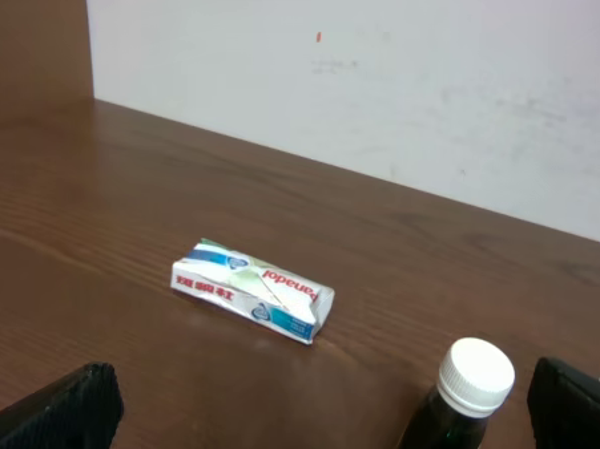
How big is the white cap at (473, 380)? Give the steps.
Real span ≈ 3.4 cm
Endpoints: (455, 410), (494, 346)
Span in pixels = √((494 - 455)² + (410 - 346)²) = 75 px
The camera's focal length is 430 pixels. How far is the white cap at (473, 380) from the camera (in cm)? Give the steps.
Distance from the camera = focal length × real span / span in pixels = 430 × 3.4 / 75 = 19.5 cm
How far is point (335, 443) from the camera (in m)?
0.27
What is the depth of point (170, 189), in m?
0.49
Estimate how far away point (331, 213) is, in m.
0.51
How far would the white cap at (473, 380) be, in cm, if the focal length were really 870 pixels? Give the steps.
Distance from the camera = focal length × real span / span in pixels = 870 × 3.4 / 75 = 39.4 cm
